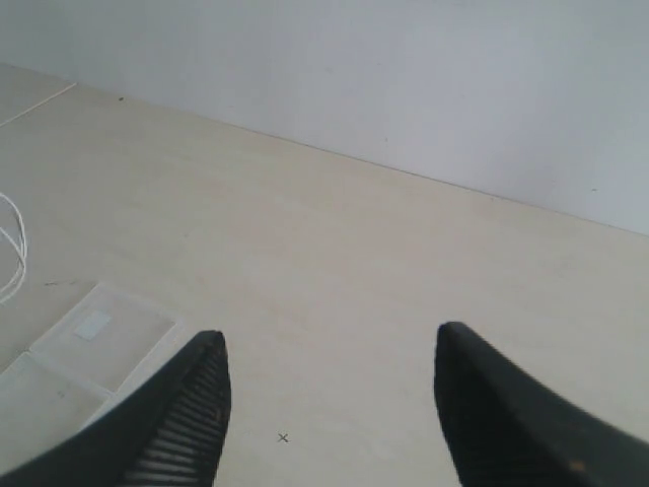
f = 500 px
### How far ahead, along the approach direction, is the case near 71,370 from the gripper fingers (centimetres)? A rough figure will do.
About 30 centimetres, forward only.

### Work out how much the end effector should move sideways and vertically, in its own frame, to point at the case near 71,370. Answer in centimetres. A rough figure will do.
Move 23 centimetres to the left and 22 centimetres down.

